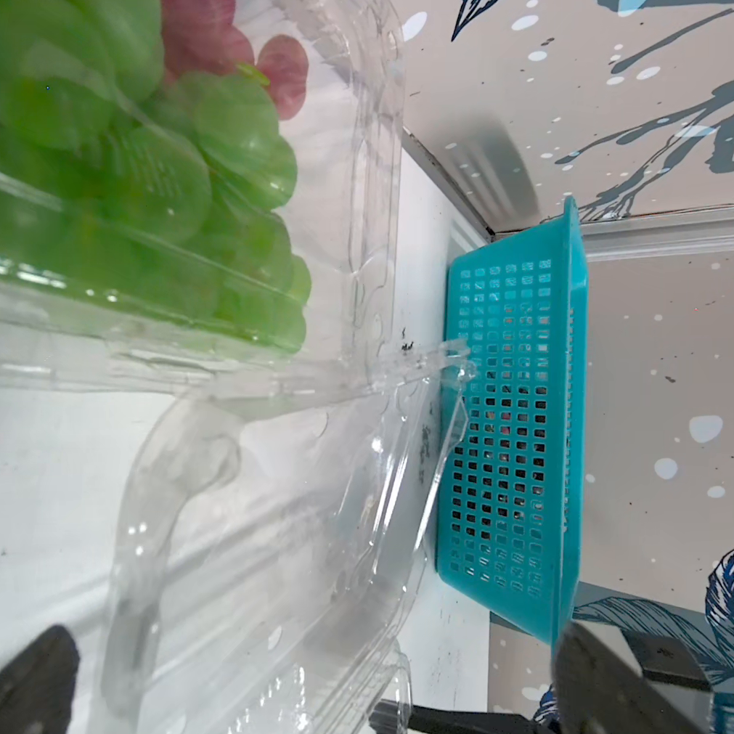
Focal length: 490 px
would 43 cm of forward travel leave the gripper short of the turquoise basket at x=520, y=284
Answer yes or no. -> no
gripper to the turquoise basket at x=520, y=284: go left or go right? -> right
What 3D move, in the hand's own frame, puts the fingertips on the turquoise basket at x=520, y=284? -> 17.4 cm to the right, 3.8 cm down, 33.1 cm forward
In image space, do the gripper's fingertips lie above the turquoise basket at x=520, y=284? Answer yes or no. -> no
